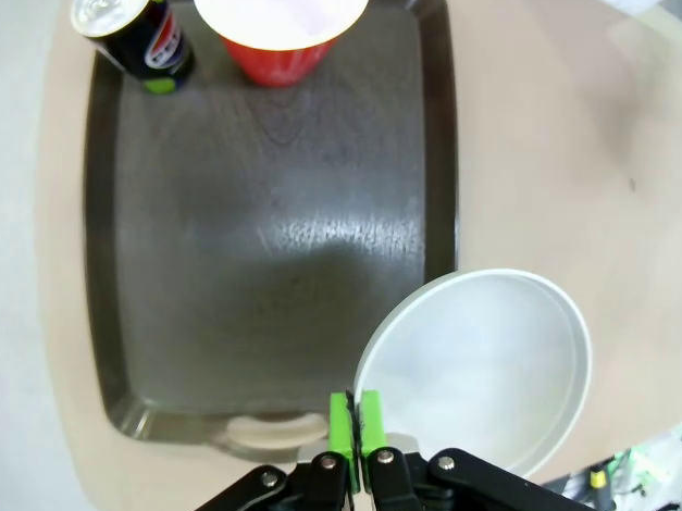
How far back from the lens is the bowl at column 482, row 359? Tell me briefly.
Somewhere near 6.2 in.
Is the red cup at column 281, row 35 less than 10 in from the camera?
yes
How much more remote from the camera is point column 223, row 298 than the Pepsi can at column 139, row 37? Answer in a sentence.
It's 4.5 in farther away.
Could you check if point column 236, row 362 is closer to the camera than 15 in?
yes
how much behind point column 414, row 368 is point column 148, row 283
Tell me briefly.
Looks like 5.0 in.
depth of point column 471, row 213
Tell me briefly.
Roughly 12.8 in from the viewpoint.
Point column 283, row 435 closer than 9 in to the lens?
no
